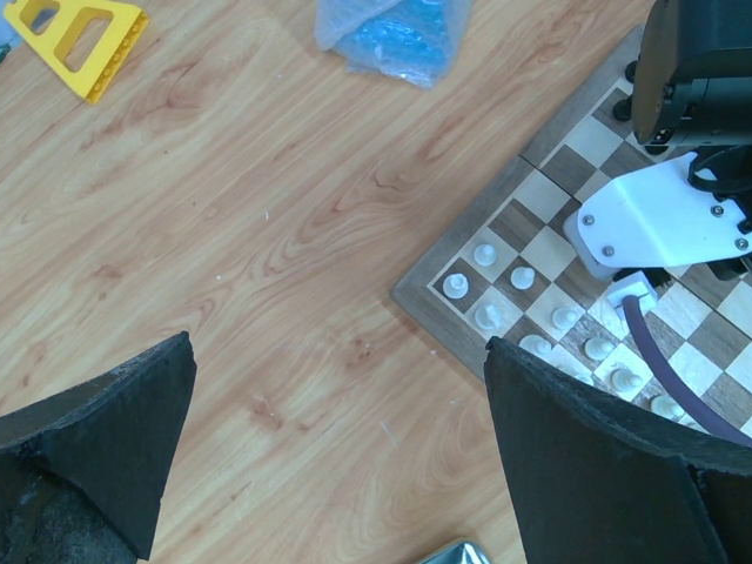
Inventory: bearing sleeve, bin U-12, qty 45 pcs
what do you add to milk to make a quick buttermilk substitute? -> lemon juice or vinegar
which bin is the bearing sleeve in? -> U-12
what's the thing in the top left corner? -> yellow plastic piece with cutouts
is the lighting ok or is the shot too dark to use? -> bright enough, evenly lit
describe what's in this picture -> A wrist-camera view of a wood-grain table with a chessboard and pieces at right, another robot arm part over the board, a yellow plastic part and a blue item in clear plastic at the top, and dark gripper fingers at the bottom.
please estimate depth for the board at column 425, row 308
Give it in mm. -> 372
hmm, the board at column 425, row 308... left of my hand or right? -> right
